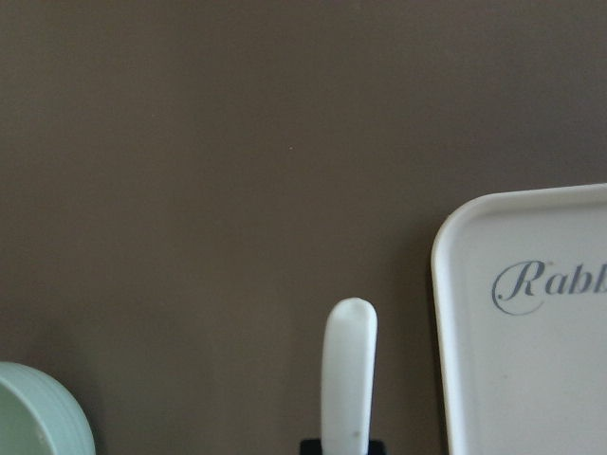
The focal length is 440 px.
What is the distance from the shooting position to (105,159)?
28.8 cm

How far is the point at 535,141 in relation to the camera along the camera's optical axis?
0.741ft

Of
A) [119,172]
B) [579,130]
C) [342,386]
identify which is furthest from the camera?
[119,172]

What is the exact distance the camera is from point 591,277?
218mm

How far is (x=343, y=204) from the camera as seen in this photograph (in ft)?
0.820

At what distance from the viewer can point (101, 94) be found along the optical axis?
28.9cm

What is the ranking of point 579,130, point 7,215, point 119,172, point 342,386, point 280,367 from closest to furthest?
point 342,386 → point 579,130 → point 280,367 → point 119,172 → point 7,215

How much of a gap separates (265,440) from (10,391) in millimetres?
143

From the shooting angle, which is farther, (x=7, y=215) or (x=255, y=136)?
(x=7, y=215)

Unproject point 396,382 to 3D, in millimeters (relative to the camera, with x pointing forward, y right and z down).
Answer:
(242, 51, 87)

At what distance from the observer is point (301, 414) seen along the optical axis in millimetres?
256

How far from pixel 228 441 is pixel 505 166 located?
0.739 ft

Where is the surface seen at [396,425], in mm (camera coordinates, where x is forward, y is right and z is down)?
(242, 51, 110)

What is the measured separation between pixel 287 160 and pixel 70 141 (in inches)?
6.02

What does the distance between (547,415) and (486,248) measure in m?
0.090

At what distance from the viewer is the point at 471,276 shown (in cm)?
23.1

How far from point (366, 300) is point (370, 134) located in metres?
0.094

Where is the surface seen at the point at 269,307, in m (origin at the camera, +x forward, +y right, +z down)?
(0.261, -0.021, 0.048)

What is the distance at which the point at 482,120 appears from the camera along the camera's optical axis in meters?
0.232

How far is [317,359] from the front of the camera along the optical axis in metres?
0.254

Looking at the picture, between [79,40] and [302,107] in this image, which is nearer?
[302,107]

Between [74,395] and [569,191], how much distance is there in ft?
1.059

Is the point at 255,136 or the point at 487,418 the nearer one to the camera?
the point at 487,418
